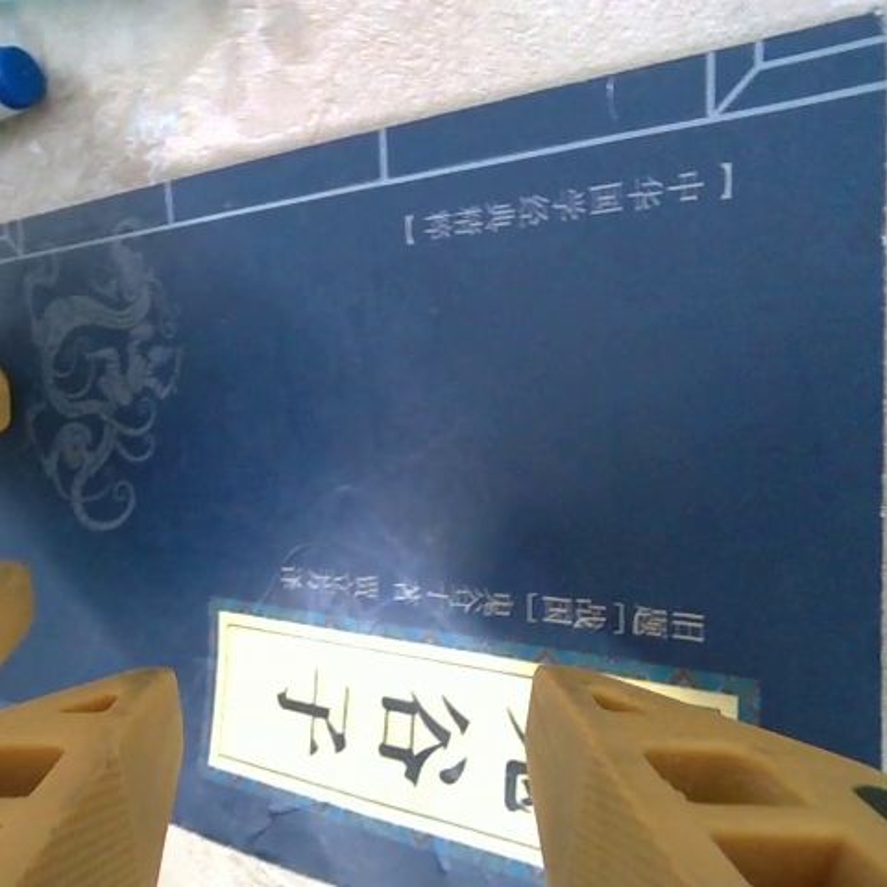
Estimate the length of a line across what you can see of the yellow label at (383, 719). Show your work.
Real size ≈ 3.4 cm
Edge pixels: (366, 815), (398, 638)
Size in pixels = √((398 − 366)² + (815 − 638)²) = 180 px
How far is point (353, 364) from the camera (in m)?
0.129
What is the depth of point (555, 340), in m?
0.110
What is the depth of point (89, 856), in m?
0.065
